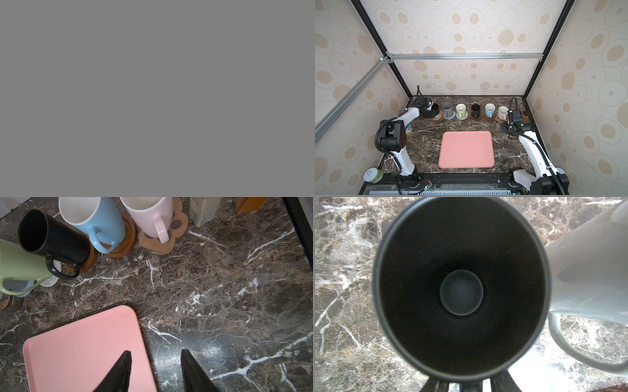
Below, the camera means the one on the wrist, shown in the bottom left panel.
(1) For a straight-on approach to the paw coaster near x=179, y=225, what lateral and vertical repositioning does the gripper need first?
A. right: 56 millimetres / up: 105 millimetres
B. left: 56 millimetres / up: 105 millimetres
C. right: 56 millimetres / down: 105 millimetres
D. left: 56 millimetres / down: 105 millimetres
Solution: A
(2) how far do my fingers have to go to hit the orange box near x=249, y=203, each way
A. right: 171 millimetres / up: 135 millimetres / forward: 184 millimetres
B. left: 171 millimetres / up: 135 millimetres / forward: 184 millimetres
C. left: 171 millimetres / down: 135 millimetres / forward: 184 millimetres
D. right: 171 millimetres / down: 135 millimetres / forward: 184 millimetres
Solution: A
(3) The pale jar near x=203, y=210 - up or down from the gripper axis in the wrist image?
A. down
B. up
Solution: B
(4) What lateral offset do the fingertips have to make up to be aligned with the pale jar near x=203, y=210?
A. right: 85 millimetres
B. left: 85 millimetres
Solution: A
